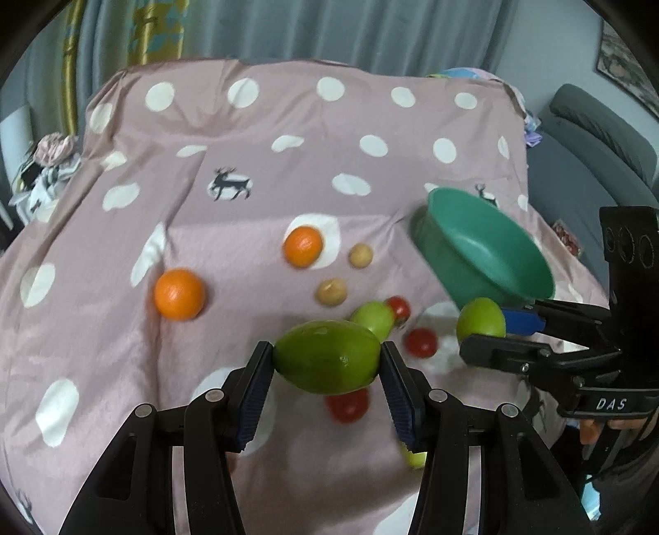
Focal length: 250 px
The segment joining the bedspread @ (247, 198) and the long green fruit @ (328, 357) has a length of 292 millimeters.
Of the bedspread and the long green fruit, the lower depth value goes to the long green fruit.
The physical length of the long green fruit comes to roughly 48 millimeters.
